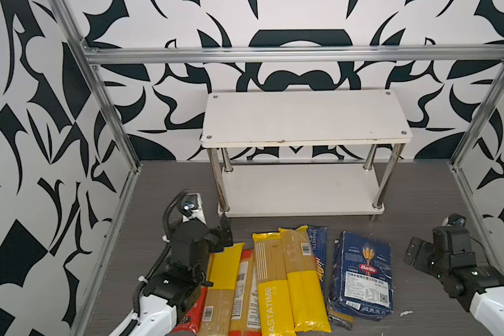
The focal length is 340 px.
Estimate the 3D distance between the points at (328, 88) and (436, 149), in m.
0.493
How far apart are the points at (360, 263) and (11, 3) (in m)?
1.022
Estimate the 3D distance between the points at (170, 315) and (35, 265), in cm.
44.9
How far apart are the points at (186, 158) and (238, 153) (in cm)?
20.0
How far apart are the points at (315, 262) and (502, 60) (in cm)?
77.7
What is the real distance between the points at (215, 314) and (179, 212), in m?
0.324
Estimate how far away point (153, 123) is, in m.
1.144
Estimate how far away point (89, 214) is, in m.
1.010
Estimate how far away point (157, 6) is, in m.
0.867
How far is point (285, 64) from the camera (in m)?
0.988
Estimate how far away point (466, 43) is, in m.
0.949
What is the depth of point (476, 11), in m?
0.881
